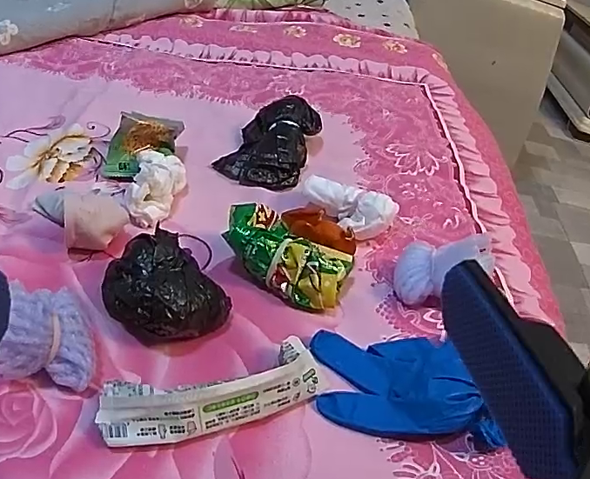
In this photo, of the flattened white-and-green paper wrapper at pixel (208, 401) and the crushed green foil snack packet at pixel (295, 257), the one closer to the camera is the flattened white-and-green paper wrapper.
From the lens, the crumpled black plastic bag at pixel (162, 288) is about 320 millimetres away.
The image puts point (130, 150) at a depth of 472 millimetres.
The flattened white-and-green paper wrapper at pixel (208, 401) and the crushed green foil snack packet at pixel (295, 257) sit about 137 millimetres from each other.
Measured from the camera, point (410, 325) is 384 millimetres away.
